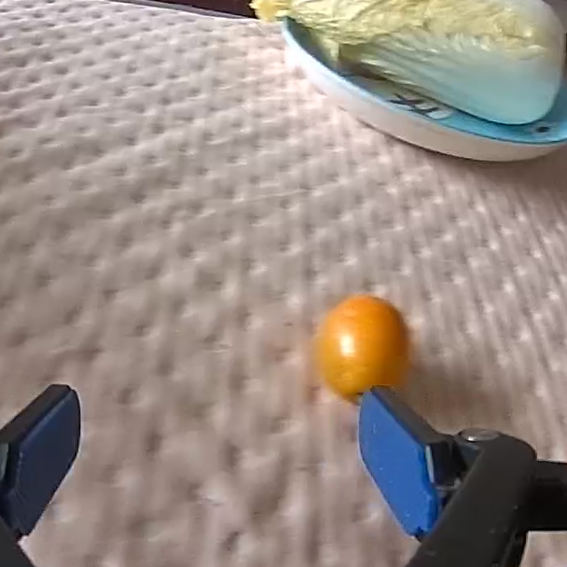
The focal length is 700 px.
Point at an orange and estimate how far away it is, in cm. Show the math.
Pixel: (360, 337)
Edges: (315, 360), (407, 329)
Size in pixels = √((407 − 315)² + (360 − 329)²) = 97 px
Physical size ≈ 3.2 cm
Distance = focal length × physical size / size in pixels = 700 × 3.2 / 97 = 23.1 cm
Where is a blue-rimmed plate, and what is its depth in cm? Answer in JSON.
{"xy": [401, 114], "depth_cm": 34.3}
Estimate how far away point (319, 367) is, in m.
0.240
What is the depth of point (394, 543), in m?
0.189
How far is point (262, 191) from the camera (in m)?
0.317
